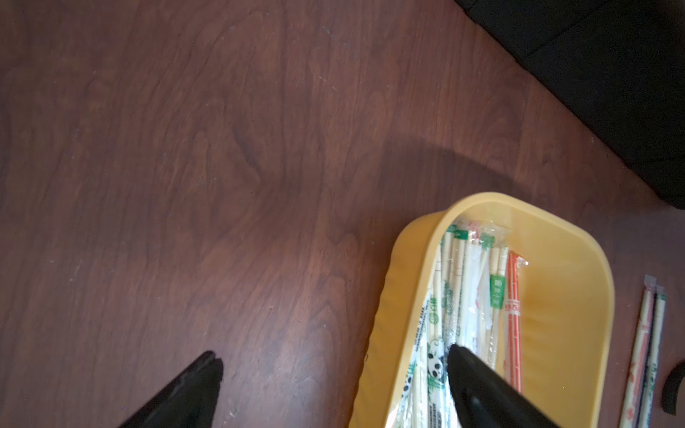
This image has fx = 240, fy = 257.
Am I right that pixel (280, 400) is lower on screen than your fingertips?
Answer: Yes.
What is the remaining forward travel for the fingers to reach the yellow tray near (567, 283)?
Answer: 8.9 centimetres.
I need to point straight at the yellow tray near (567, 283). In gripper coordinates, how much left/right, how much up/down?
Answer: 18.7 centimetres to the right, then 4.6 centimetres down.
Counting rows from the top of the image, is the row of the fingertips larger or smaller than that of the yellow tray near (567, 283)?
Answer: Larger.
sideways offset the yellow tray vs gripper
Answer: 18.7 centimetres to the right.
